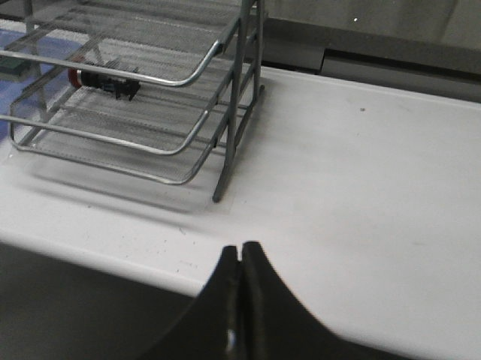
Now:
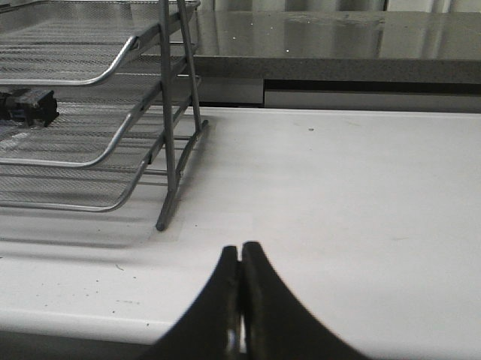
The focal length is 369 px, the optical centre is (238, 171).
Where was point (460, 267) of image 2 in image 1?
[465, 280]
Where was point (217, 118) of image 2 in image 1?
[273, 83]
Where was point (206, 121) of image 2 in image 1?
[262, 86]
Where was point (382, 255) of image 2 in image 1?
[401, 257]
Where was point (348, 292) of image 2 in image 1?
[365, 287]
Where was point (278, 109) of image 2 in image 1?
[333, 79]
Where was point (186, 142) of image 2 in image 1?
[244, 111]
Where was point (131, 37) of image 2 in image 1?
[216, 41]
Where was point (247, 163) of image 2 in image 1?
[296, 141]
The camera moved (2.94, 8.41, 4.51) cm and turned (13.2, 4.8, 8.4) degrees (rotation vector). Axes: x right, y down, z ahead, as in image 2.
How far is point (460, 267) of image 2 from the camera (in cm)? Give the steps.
Match in image 1: (465, 280)
Lens distortion: small
With the camera's turn undone = (465, 280) rotated by (-13.2, -4.8, -8.4) degrees = (462, 337)
Shift in y = 337 - 267 = 70 px
Pixels from centre = 337 - 171 = 166 px
Depth = (focal length * move down - pixels from centre * move ahead) / shift = (369 * 8.41 - 166 * 4.51) / 70 = (3103.29 - 748.66) / 70 = 2354.63 / 70 = 33.6 cm
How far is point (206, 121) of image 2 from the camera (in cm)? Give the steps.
Match in image 1: (262, 86)
Lens distortion: small
With the camera's turn undone = (262, 86) rotated by (-13.2, -4.8, -8.4) degrees = (225, 172)
Shift in y = 172 - 121 = 51 px
Pixels from centre = 172 - 171 = 1 px
Depth = (focal length * move down - pixels from centre * move ahead) / shift = (369 * 8.41 - 1 * 4.51) / 51 = (3103.29 - 4.51) / 51 = 3098.78 / 51 = 60.8 cm
